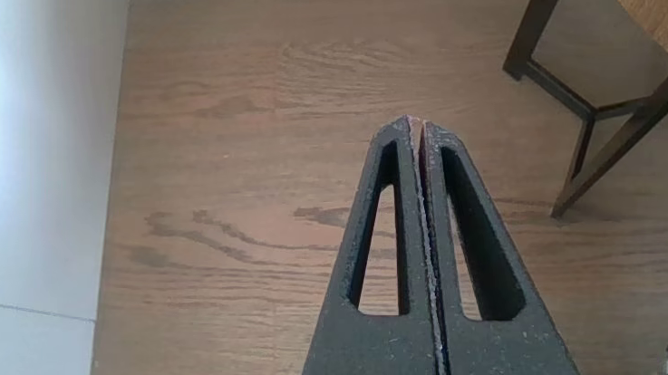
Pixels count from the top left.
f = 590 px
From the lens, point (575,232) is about 77.3 centimeters away.
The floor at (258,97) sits 85.0 centimeters from the camera.
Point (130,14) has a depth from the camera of 89.6 centimeters.
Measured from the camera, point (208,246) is 79.0 centimeters away.
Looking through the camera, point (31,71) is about 64.0 centimeters away.
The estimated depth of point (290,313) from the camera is 75.9 centimeters.
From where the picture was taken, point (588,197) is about 78.7 centimeters away.
